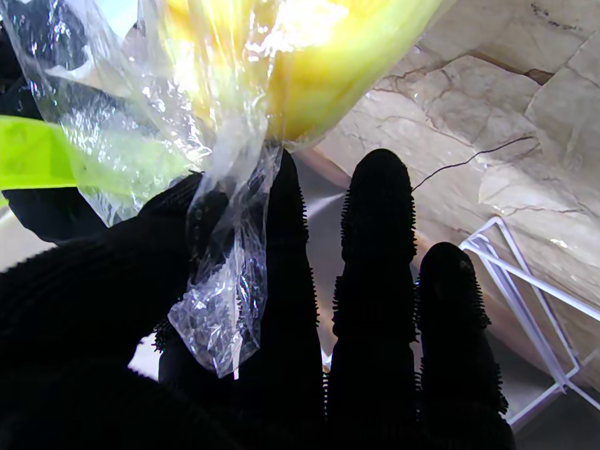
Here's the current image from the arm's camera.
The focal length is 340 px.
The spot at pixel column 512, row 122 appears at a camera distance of 16.7cm.
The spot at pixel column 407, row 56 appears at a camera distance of 20.2cm.
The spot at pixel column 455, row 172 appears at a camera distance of 26.3cm.
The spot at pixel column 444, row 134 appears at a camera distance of 22.9cm.
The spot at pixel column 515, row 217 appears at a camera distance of 22.6cm.
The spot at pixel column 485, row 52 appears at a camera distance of 15.3cm.
